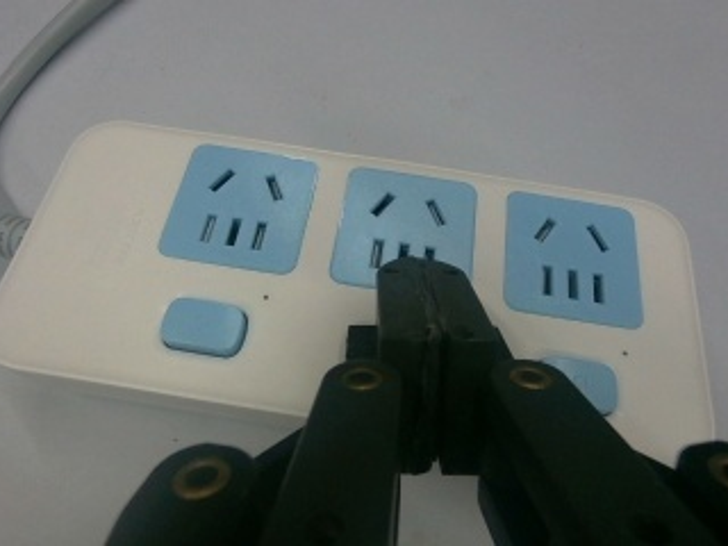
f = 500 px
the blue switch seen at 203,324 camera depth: 11.0 cm.
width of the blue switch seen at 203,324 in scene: 1.2 cm.
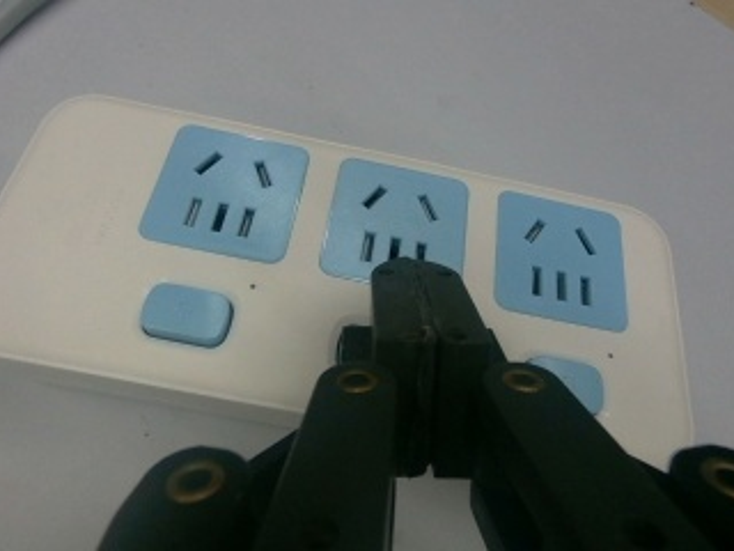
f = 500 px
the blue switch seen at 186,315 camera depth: 10.5 cm.
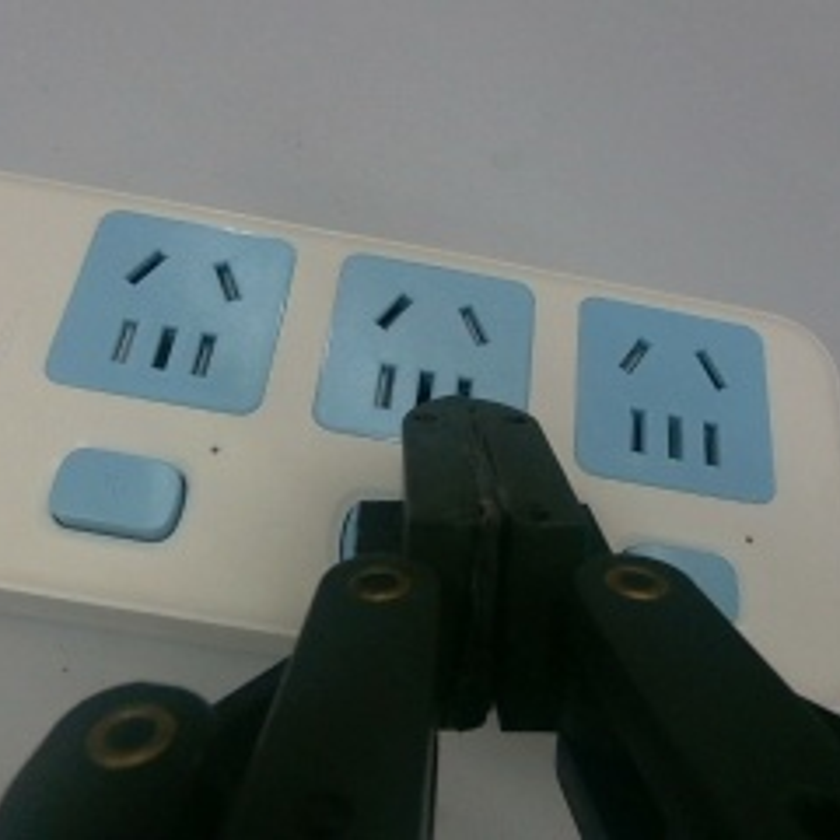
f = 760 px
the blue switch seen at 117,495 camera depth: 10.9 cm.
